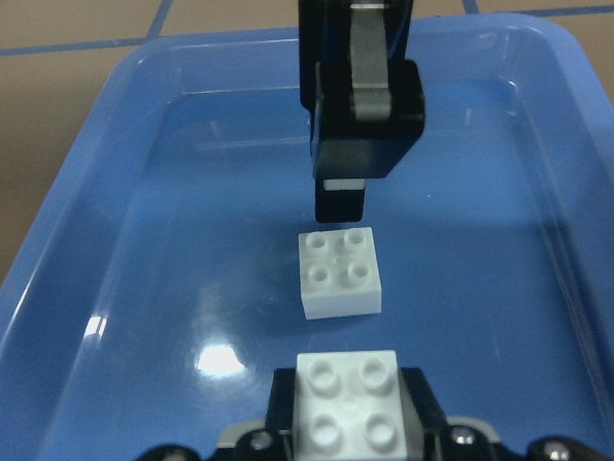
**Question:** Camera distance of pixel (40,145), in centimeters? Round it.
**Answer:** 30

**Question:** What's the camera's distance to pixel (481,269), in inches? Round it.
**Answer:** 8

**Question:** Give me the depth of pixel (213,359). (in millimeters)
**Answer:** 199

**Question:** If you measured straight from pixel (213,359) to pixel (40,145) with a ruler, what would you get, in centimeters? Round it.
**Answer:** 19

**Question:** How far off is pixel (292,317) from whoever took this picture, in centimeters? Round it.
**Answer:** 21

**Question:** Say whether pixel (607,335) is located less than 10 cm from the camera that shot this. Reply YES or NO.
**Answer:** NO.

